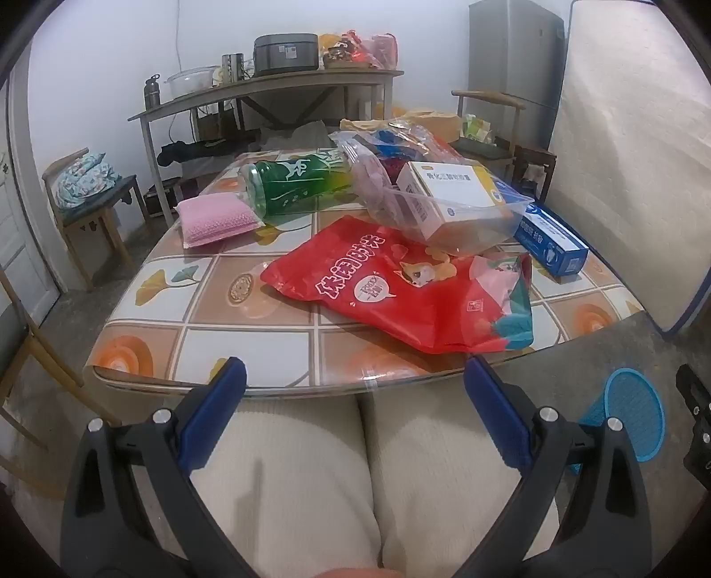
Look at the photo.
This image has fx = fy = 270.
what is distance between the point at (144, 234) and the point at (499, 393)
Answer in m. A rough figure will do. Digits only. 1.90
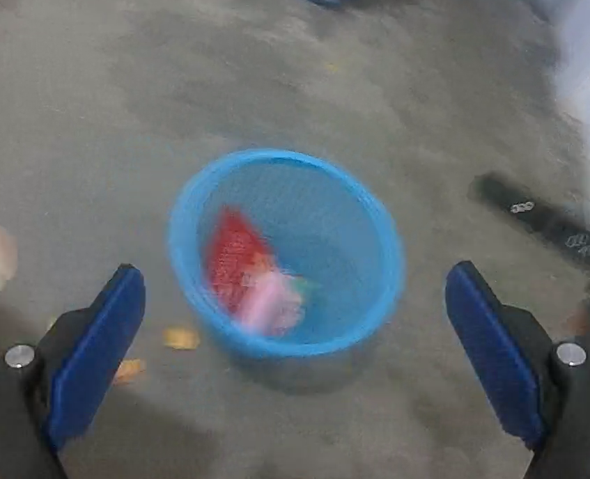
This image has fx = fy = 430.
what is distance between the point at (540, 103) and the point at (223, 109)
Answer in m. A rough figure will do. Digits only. 1.12
